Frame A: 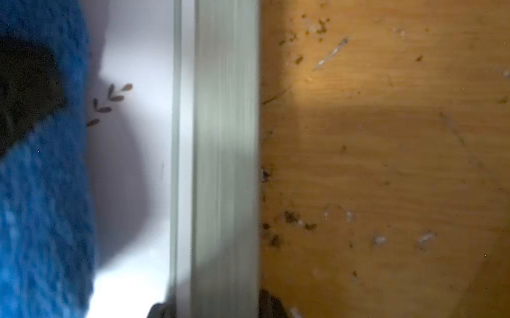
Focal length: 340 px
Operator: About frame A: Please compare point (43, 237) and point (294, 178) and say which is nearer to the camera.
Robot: Closer: point (43, 237)
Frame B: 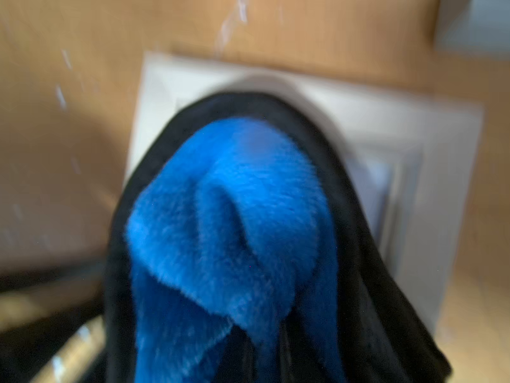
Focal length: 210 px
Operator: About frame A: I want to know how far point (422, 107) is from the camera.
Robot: The depth is 0.102 m.
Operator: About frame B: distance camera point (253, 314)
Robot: Depth: 0.061 m.
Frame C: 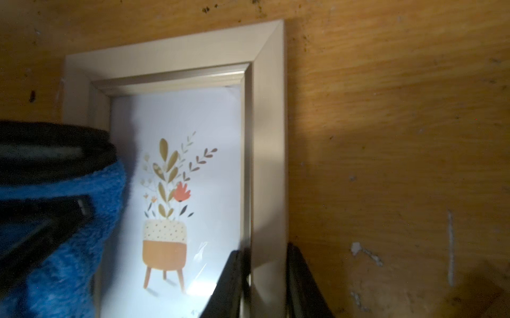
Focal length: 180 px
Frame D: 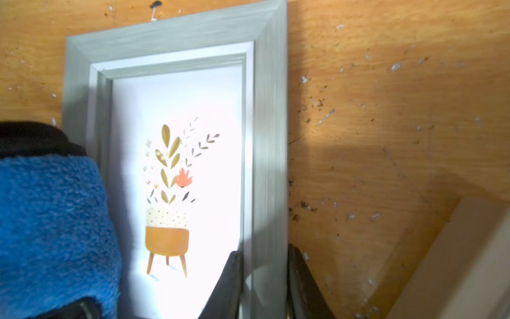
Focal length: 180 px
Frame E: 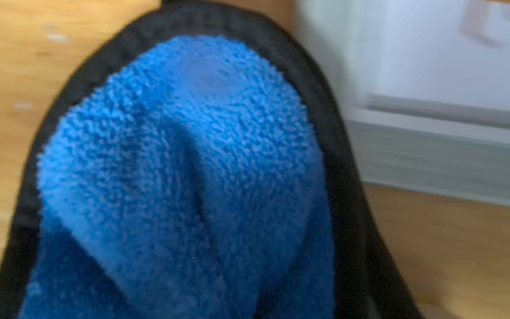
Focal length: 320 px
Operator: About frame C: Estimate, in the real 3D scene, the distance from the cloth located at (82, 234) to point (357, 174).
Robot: ~0.147 m
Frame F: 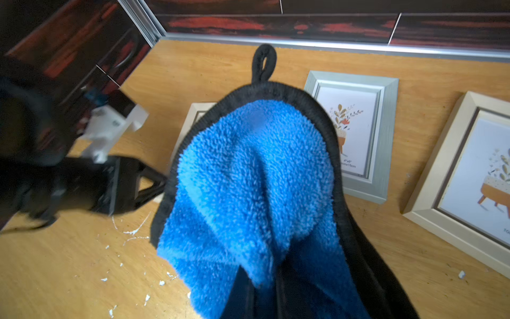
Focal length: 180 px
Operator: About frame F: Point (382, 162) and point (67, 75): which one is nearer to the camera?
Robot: point (382, 162)
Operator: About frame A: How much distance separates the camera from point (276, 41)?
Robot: I'd say 0.103 m.
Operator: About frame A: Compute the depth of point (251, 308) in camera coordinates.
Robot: The depth is 0.087 m.
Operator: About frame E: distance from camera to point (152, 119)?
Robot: Its depth is about 0.080 m.
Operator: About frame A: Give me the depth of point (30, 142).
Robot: Roughly 0.077 m from the viewpoint.
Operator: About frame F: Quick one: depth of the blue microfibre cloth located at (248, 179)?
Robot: Looks like 0.079 m.
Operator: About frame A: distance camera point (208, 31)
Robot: Roughly 0.091 m.
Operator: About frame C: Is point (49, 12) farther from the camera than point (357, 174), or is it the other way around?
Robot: That's point (49, 12).
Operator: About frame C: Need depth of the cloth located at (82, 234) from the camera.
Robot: 0.093 m from the camera.
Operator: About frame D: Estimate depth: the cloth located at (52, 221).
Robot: It's 0.083 m away.
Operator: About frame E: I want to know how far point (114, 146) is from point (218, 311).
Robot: 0.044 m or so.
